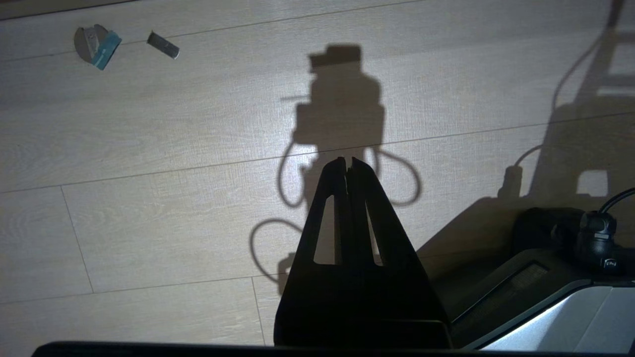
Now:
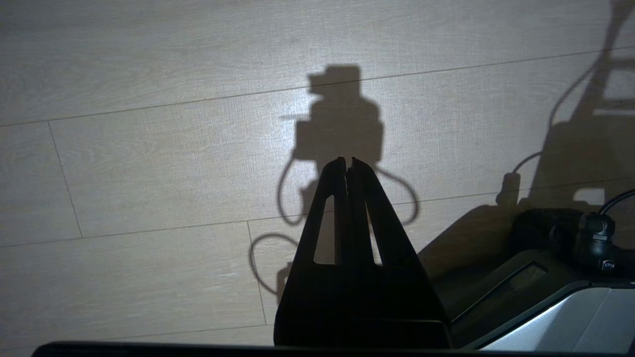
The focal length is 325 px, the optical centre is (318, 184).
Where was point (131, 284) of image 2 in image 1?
[140, 335]
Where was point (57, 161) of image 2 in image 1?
[69, 223]
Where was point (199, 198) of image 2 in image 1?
[205, 256]
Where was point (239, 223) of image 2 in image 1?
[244, 279]
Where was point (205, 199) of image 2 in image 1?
[211, 257]
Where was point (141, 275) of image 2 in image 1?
[150, 327]
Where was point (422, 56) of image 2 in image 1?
[418, 124]
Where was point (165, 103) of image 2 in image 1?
[172, 169]
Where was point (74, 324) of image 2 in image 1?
out of view
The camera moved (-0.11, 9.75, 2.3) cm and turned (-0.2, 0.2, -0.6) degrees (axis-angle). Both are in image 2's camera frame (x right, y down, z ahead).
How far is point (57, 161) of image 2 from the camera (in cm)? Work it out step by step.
In image 1: (69, 223)
Lens distortion: small
Corrected for the turn = (69, 223) rotated by (0.2, -0.2, 0.6) degrees = (67, 219)
Shift in y = 219 - 161 = 58 px
Pixels from centre = 219 - 184 = 35 px
Depth = (focal length · move down - pixels from centre · move ahead) / shift = (325 · 9.75 - 35 · 2.3) / 58 = (3168.75 - 80.5) / 58 = 3088.25 / 58 = 53.2 cm
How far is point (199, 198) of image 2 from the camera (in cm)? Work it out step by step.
In image 1: (205, 256)
Lens distortion: small
Corrected for the turn = (205, 256) rotated by (0.2, -0.2, 0.6) degrees = (203, 254)
Shift in y = 254 - 198 = 56 px
Pixels from centre = 254 - 184 = 70 px
Depth = (focal length · move down - pixels from centre · move ahead) / shift = (325 · 9.75 - 70 · 2.3) / 56 = (3168.75 - 161) / 56 = 3007.75 / 56 = 53.7 cm
